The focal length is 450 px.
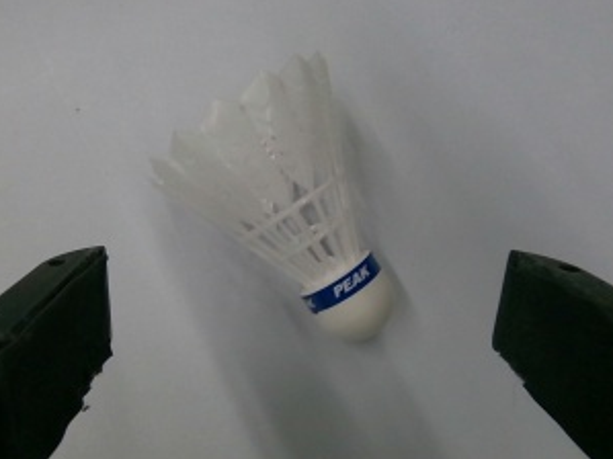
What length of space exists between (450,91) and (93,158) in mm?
139

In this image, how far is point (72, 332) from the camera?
73 mm

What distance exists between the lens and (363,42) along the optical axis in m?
0.183

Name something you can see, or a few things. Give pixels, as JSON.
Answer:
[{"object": "untouched shuttlecock", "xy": [296, 224]}]

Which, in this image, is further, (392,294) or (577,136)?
(577,136)

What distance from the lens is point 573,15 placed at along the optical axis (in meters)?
0.192

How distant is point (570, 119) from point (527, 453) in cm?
11.9

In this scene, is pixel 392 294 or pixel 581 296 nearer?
pixel 581 296

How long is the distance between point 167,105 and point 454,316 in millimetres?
129

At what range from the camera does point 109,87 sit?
0.557 feet

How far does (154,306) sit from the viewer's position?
14.7 centimetres

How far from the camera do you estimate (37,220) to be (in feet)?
0.501

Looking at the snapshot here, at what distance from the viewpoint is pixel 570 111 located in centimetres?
17.9

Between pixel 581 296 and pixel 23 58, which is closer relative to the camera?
pixel 581 296

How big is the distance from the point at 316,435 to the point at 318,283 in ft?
0.155

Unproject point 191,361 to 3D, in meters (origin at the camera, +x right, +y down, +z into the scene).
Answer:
(-0.038, 0.044, 0.143)

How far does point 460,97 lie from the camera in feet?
0.585

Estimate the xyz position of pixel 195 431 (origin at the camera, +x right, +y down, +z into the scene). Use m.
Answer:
(-0.035, 0.064, 0.138)
